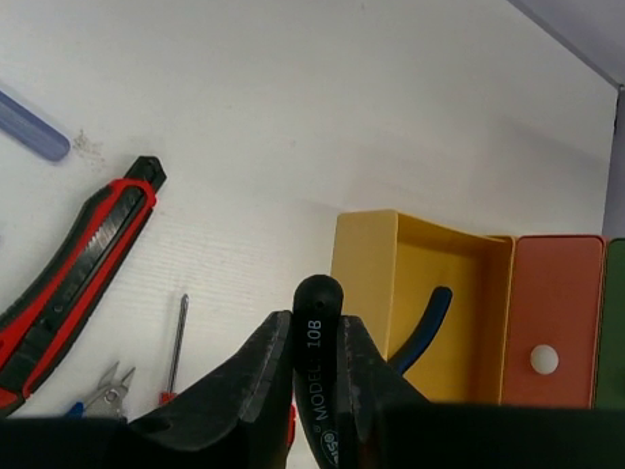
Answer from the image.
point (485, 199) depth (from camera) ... 51.8 cm
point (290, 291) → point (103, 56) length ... 18.9 cm
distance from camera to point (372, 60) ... 42.9 cm
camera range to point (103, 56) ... 30.7 cm
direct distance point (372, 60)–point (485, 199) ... 18.3 cm
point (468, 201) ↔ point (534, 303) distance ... 13.5 cm
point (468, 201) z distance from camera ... 50.2 cm
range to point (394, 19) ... 44.2 cm
